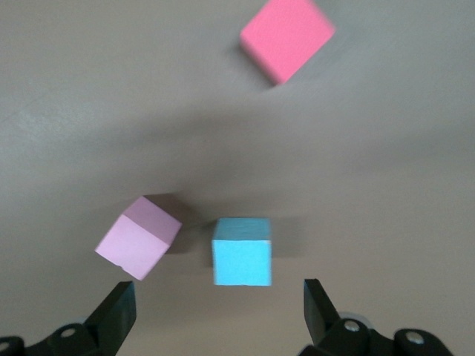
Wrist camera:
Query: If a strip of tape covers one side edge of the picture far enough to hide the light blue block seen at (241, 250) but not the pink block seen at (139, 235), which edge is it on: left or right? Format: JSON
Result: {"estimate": "right"}
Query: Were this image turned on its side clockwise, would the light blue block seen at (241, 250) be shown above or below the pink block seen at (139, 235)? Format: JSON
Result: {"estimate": "below"}
